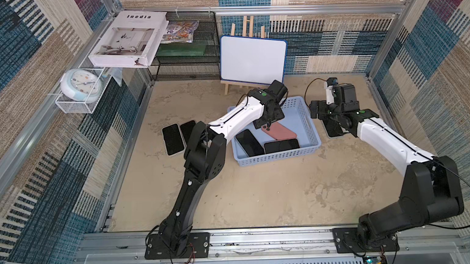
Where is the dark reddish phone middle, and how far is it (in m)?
(332, 132), 1.012 m
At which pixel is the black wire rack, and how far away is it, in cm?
(198, 59), 117.1 cm
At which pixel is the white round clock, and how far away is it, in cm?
(84, 86), 67.7 cm
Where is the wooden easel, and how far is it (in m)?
(250, 20), 0.987 m
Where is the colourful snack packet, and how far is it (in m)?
(179, 31), 0.865 m
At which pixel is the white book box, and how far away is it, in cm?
(133, 38), 76.7 cm
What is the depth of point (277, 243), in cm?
76.2
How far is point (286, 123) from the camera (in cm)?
103.9
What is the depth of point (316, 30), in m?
1.072
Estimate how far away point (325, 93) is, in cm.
81.7
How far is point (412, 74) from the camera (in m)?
0.961
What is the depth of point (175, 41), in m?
0.827
